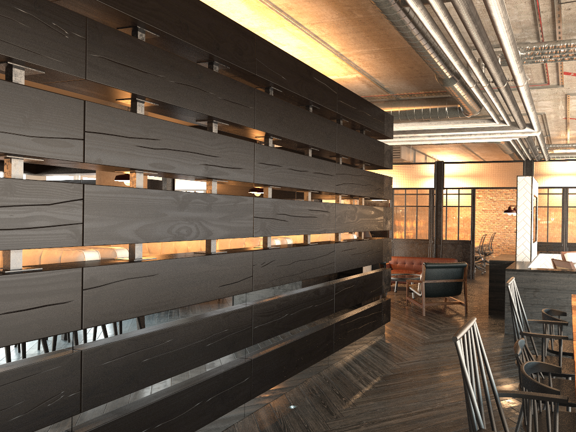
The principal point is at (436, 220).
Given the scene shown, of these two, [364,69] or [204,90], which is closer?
[204,90]

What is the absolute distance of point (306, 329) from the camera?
413cm

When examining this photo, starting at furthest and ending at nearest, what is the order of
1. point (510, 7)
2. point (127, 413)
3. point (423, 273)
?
point (423, 273), point (510, 7), point (127, 413)

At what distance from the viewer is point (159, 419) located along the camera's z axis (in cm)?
258

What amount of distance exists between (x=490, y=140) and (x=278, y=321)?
4952 mm

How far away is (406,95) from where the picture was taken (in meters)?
6.26

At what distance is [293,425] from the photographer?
324cm

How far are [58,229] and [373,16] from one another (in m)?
2.73

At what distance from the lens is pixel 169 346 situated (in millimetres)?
2644

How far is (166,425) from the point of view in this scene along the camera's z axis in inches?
104

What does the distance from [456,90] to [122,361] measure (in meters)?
3.62

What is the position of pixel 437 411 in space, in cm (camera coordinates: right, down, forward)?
(2, 143, 351)

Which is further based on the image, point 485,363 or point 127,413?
point 127,413

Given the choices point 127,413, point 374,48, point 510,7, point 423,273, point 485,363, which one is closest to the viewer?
point 485,363

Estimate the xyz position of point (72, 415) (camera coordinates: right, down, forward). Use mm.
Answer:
(-1652, 888, 2127)

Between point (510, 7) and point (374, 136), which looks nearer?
point (510, 7)

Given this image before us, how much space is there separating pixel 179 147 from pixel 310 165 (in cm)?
142

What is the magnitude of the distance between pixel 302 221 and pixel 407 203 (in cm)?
792

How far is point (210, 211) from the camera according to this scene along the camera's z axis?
115 inches

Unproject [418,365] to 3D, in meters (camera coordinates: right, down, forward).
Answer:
(-0.17, 1.43, 4.59)

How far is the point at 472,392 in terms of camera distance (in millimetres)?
1640

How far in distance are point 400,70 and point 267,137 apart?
2080 millimetres

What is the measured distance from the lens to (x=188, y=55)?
2958mm
